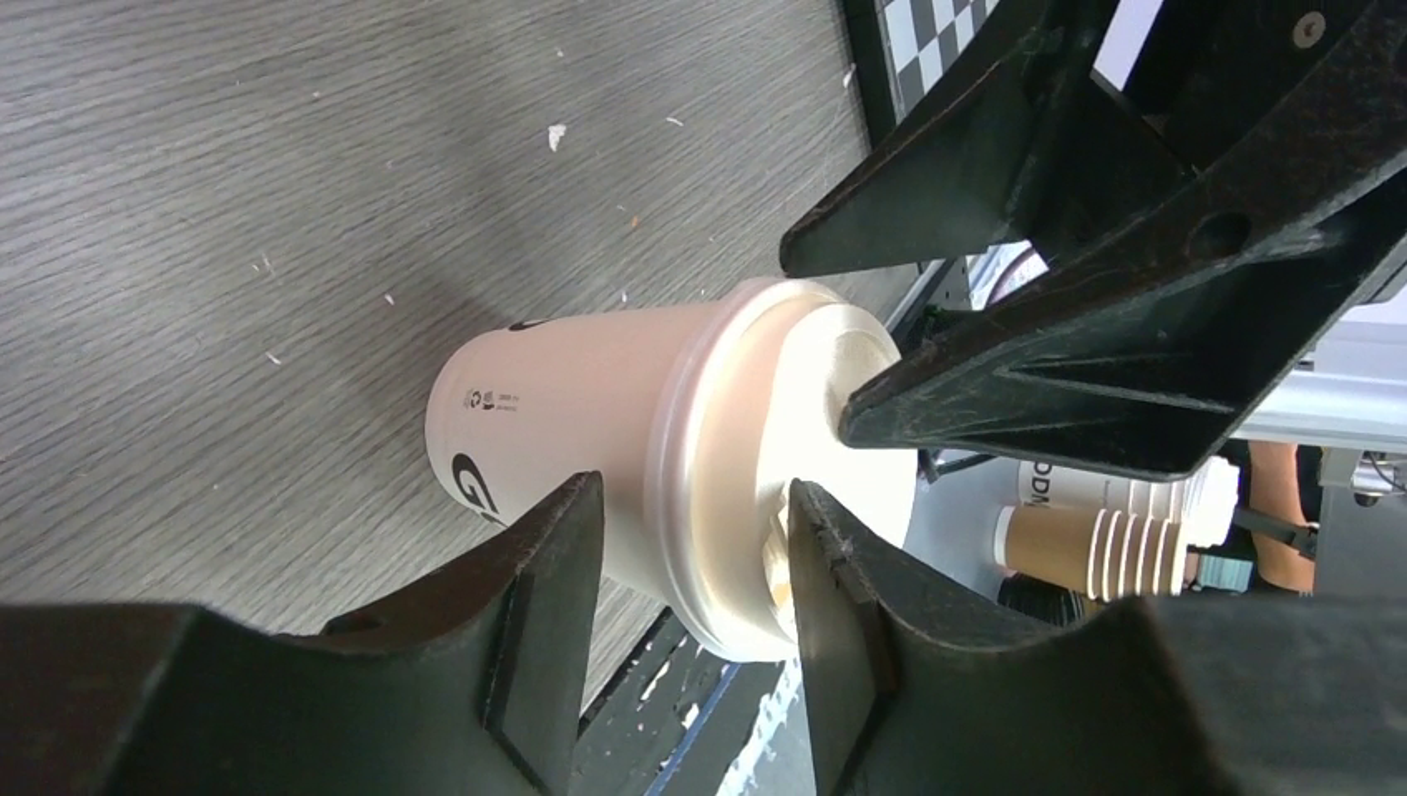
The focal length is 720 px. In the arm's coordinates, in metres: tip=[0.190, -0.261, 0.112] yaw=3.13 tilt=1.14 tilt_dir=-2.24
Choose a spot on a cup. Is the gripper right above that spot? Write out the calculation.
Cup: pixel (686, 397)
Going straight down, the gripper lands at: (500, 460)
Error right in the picture: about -0.008 m, ignoring height (the point only appears right of the landing spot because of the viewpoint)
Error up in the picture: about 0.020 m
Picture right, in the arm's axes = (cos(yaw), sin(yaw)) = (cos(3.13), sin(3.13)) = (-1.000, 0.012)
Picture up, in the arm's axes = (-sin(yaw), cos(yaw)) = (-0.012, -1.000)
Move = error right * picture right + error up * picture up = -0.008 * (-1.000, 0.012) + 0.020 * (-0.012, -1.000) = (0.008, -0.020) m
Goal = tip + move = (0.190, -0.261) + (0.008, -0.020) = (0.198, -0.281) m
Length of the move = sqrt(0.008^2 + (-0.020)^2) = 0.022 m
Lined up (within 0.02 m)? 0.022 >= 0.02, so no
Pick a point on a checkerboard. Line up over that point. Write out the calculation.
Checkerboard: pixel (934, 33)
Going straight down, the gripper lands at: (500, 460)
Error right in the picture: about 0.341 m
Error up in the picture: about 0.227 m
Picture right, in the arm's axes = (cos(yaw), sin(yaw)) = (cos(3.13), sin(3.13)) = (-1.000, 0.012)
Picture up, in the arm's axes = (-sin(yaw), cos(yaw)) = (-0.012, -1.000)
Move = error right * picture right + error up * picture up = 0.341 * (-1.000, 0.012) + 0.227 * (-0.012, -1.000) = (-0.344, -0.223) m
Goal = tip + move = (0.190, -0.261) + (-0.344, -0.223) = (-0.154, -0.484) m
Length of the move = sqrt((-0.344)^2 + (-0.223)^2) = 0.410 m
Lined up already (within 0.02 m)? 0.410 >= 0.02, so no
